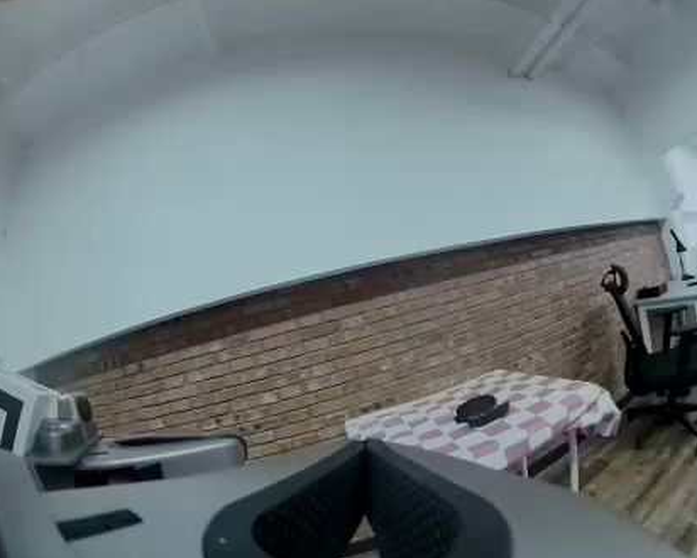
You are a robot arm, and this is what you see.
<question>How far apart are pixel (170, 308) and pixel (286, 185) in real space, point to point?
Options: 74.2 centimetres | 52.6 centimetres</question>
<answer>74.2 centimetres</answer>
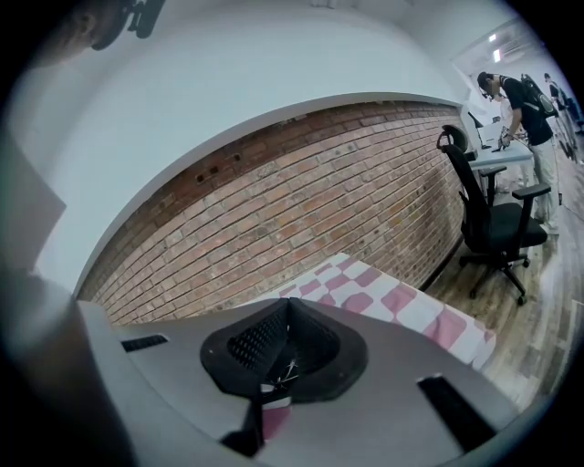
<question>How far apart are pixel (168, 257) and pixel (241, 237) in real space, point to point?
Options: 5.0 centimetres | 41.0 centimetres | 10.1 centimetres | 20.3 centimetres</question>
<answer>41.0 centimetres</answer>
